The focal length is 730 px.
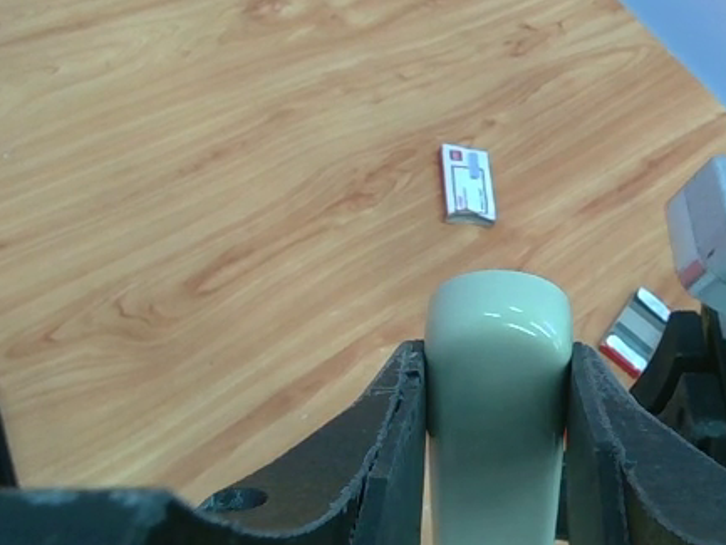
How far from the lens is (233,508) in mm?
73

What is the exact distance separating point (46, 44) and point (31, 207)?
0.137 meters

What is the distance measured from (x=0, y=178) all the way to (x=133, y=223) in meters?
0.081

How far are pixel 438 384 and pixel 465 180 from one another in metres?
0.443

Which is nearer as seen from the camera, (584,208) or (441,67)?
(584,208)

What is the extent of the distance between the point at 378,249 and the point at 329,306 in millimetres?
60

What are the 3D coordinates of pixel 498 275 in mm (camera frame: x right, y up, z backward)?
(26, -1, -138)

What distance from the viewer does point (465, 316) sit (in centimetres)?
13.2

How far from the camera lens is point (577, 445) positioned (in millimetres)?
110

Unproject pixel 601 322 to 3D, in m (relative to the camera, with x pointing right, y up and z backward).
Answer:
(0.184, -0.039, -0.539)

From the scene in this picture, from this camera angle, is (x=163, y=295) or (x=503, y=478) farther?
(x=163, y=295)

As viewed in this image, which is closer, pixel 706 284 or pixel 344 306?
pixel 706 284

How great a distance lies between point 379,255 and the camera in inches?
20.80

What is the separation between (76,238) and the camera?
19.35 inches

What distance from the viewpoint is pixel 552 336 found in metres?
0.128

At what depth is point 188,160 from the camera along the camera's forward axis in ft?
1.760

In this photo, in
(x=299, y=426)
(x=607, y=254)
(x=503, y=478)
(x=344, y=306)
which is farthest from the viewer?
(x=607, y=254)

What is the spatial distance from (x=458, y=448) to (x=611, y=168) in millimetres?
538

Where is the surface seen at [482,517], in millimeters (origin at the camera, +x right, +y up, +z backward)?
(25, -51, -150)

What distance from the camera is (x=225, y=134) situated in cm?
55.4

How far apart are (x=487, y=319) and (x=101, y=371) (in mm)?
369

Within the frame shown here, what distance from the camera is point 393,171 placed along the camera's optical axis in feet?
1.867

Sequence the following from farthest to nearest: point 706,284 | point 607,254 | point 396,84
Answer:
point 396,84 > point 607,254 > point 706,284
